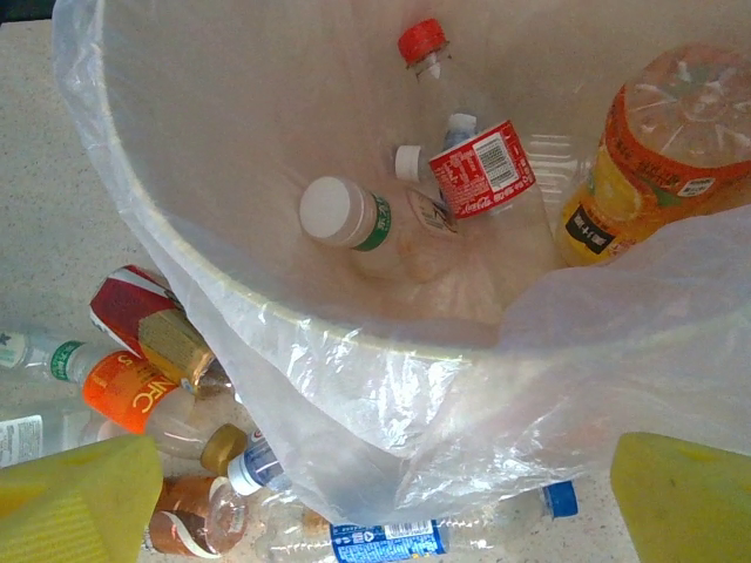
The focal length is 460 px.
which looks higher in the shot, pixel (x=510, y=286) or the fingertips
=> In the shot, pixel (x=510, y=286) appears higher than the fingertips.
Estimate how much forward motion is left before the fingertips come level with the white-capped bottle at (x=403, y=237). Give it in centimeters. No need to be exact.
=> Approximately 23 centimeters.
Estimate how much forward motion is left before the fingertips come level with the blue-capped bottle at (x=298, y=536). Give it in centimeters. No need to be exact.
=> Approximately 18 centimeters.
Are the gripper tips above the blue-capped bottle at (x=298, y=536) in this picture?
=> Yes.
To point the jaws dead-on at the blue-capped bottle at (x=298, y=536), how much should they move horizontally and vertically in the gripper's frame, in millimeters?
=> It's 68 millimeters to the left and 286 millimeters down in the gripper's frame.
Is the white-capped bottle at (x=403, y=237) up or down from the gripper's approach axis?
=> The gripper should go down.
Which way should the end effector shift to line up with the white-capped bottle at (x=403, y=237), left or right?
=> Confirmed: right.
